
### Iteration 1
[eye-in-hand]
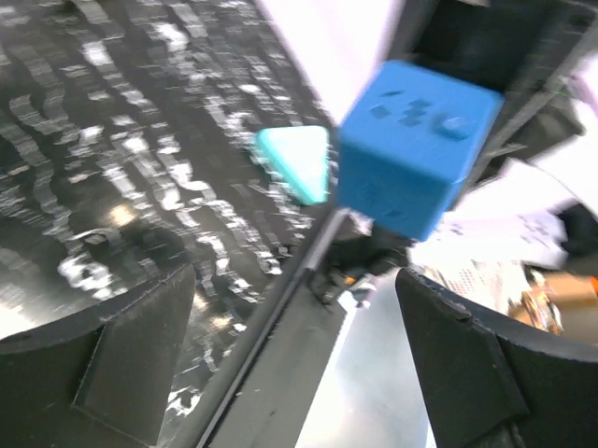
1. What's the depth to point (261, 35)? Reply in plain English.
I'd say 66 centimeters.

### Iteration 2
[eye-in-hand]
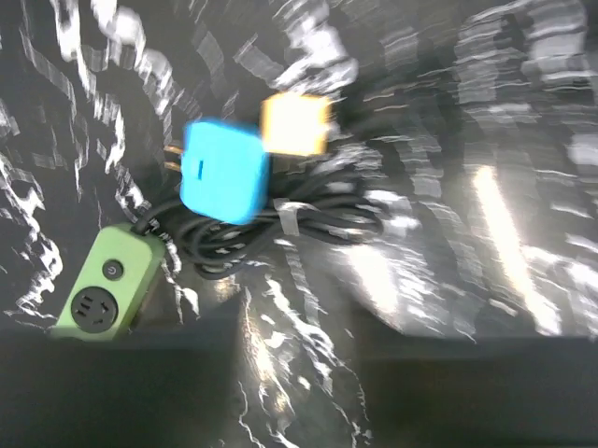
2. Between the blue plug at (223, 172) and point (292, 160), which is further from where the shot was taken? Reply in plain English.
I'd go with point (292, 160).

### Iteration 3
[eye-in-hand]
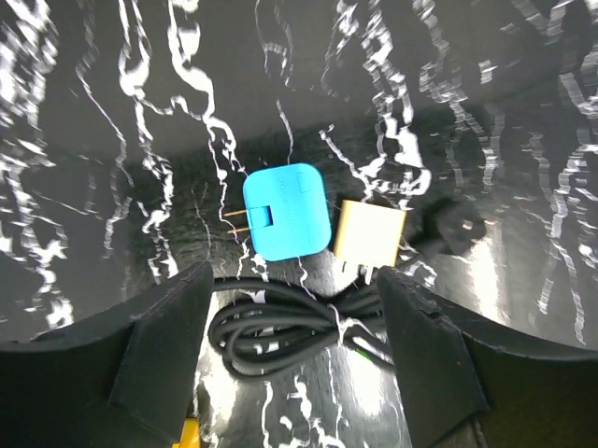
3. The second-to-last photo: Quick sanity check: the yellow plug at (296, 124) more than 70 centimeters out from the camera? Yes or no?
no

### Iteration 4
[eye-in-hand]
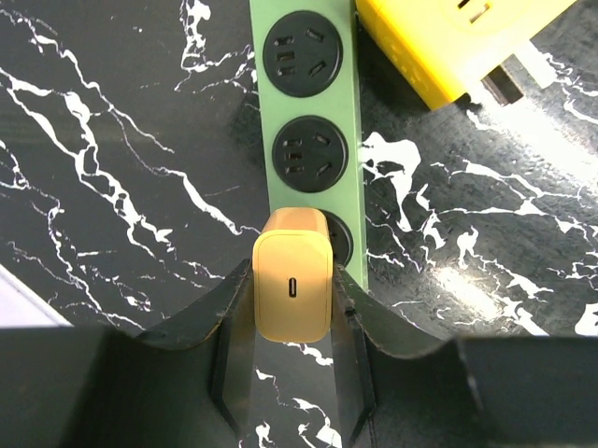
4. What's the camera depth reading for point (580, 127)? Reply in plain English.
Maybe 17 centimeters.
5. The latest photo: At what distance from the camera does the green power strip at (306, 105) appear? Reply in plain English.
Its depth is about 17 centimeters.
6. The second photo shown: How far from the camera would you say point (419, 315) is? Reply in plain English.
I'd estimate 32 centimeters.
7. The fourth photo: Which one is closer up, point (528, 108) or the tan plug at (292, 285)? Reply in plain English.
It's the tan plug at (292, 285).
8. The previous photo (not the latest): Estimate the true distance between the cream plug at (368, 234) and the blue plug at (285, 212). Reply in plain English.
Best guess: 6 centimeters.
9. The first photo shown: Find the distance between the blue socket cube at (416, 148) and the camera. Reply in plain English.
16 centimeters.
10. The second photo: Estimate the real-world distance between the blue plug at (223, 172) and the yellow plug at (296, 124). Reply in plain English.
My estimate is 7 centimeters.
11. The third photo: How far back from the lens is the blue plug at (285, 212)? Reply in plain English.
I'd estimate 25 centimeters.
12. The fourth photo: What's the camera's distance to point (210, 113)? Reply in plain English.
Approximately 21 centimeters.
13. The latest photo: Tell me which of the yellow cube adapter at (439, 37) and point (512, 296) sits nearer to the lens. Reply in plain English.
The yellow cube adapter at (439, 37) is closest.
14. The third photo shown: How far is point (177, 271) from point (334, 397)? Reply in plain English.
16 centimeters
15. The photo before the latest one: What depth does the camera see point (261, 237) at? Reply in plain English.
Somewhere near 25 centimeters.
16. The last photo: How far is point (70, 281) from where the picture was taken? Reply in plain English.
Looks like 26 centimeters.
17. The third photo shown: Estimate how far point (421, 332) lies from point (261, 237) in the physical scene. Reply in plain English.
The distance is about 17 centimeters.
